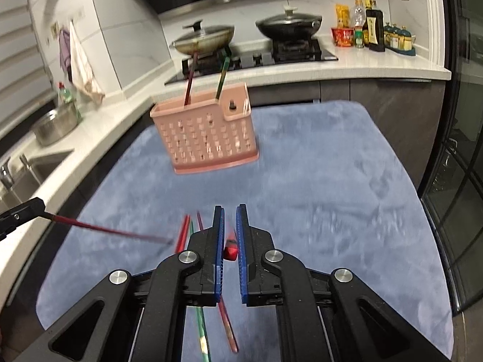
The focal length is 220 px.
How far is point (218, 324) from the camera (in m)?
0.22
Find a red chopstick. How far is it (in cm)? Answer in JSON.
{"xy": [224, 315], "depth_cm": 22.5}
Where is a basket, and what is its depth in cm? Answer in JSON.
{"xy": [208, 134], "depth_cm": 41.7}
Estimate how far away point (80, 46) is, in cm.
75.5
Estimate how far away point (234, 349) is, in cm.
18.5
